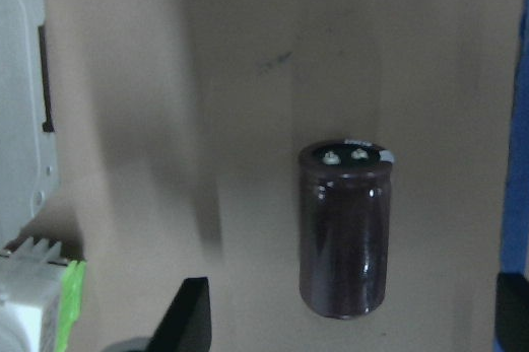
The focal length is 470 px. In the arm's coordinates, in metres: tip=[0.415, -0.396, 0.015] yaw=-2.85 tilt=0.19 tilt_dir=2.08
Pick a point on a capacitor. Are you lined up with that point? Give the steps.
Capacitor: at (344, 172)
Going straight down, the gripper lands at: (348, 286)
Gap right in the picture ~ -0.003 m
Gap up in the picture ~ 0.046 m
Picture right, in the arm's axes = (cos(yaw), sin(yaw)) = (cos(-2.85), sin(-2.85)) = (-0.958, -0.287)
Picture up, in the arm's axes = (-sin(yaw), cos(yaw)) = (0.287, -0.958)
Move = gap right * picture right + gap up * picture up = -0.003 * (-0.958, -0.287) + 0.046 * (0.287, -0.958) = (0.016, -0.043) m
Goal = tip + move = (0.415, -0.396) + (0.016, -0.043) = (0.431, -0.439) m
Distance to move = sqrt(0.016**2 + (-0.043)**2) = 0.046 m
Lined up (within 0.02 m)? 0.046 >= 0.02, so no
